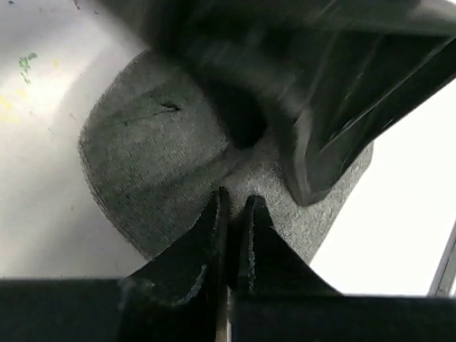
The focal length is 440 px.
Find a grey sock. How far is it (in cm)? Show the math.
Position in the image: (154, 159)
Opposite edges: (83, 128), (327, 231)
Size in the image = √((327 - 83)² + (231 - 128)²) = 265 px
True size ≈ 9.3 cm
Depth = focal length × true size / size in the image = 440 × 9.3 / 265 = 15.4 cm
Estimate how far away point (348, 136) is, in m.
0.131
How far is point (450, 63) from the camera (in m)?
0.116
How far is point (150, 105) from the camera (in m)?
0.156
